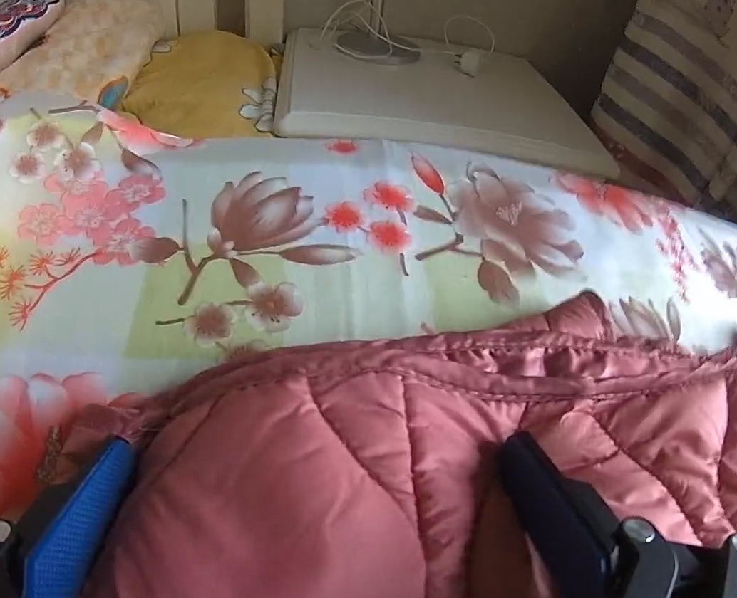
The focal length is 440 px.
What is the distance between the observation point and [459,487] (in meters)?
0.100

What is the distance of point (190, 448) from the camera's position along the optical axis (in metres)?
0.096

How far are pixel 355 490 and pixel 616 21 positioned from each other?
3.705 ft

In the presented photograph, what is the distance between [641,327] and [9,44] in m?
0.780

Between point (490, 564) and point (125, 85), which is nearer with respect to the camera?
point (490, 564)

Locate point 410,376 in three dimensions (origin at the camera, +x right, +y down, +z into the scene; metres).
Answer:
(0.011, 0.021, 0.116)

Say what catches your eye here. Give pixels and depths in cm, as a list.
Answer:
- white bedside table [433,97]: 61.6 cm
- coat [390,489]: 9.5 cm
- sheet [177,247]: 17.2 cm

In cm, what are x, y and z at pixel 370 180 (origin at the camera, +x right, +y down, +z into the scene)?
(0.2, -6.0, 21.6)

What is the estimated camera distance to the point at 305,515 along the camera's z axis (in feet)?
0.278

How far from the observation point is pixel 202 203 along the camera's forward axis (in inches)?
7.48

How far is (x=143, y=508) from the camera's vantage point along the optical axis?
8.5 centimetres

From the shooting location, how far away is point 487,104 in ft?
2.090

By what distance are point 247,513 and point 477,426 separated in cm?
6.3

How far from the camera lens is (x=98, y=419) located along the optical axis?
0.106m

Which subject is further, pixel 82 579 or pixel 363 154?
pixel 363 154

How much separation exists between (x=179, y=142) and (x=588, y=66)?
3.318 feet

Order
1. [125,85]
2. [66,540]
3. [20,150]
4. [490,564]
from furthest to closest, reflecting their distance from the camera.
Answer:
[125,85] → [20,150] → [490,564] → [66,540]

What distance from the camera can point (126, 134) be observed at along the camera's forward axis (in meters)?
0.207
